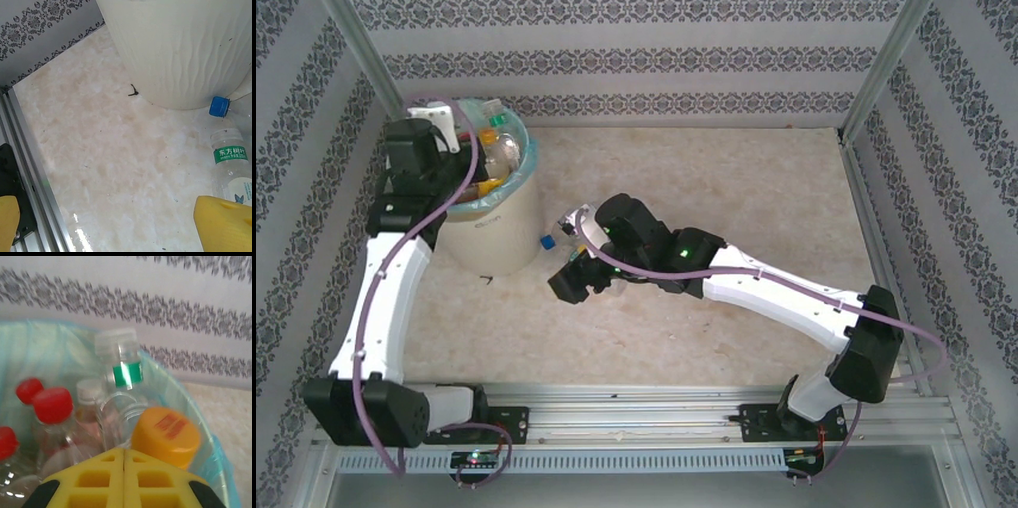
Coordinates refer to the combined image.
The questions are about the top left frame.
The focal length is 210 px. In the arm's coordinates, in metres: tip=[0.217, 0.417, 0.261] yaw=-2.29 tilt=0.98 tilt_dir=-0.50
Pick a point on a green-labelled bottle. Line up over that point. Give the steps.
Green-labelled bottle: pixel (232, 165)
Spot straight below the gripper: (157, 228)
Error right in the image ≈ 0.109 m
Error up in the image ≈ 0.069 m
Image right, in the arm's axes = (cos(yaw), sin(yaw)) = (cos(-2.29), sin(-2.29)) = (-0.659, -0.752)
Image up, in the arm's axes = (-sin(yaw), cos(yaw)) = (0.752, -0.659)
Move = error right · image right + error up · image up = 0.109 · (-0.659, -0.752) + 0.069 · (0.752, -0.659) = (-0.020, -0.127) m
Goal = tip + move = (0.217, 0.417) + (-0.020, -0.127) = (0.197, 0.290) m
Distance to move = √((-0.020)² + (-0.127)²) = 0.129 m
Lined up before the move (within 0.02 m)? 0.129 ≥ 0.02, so no
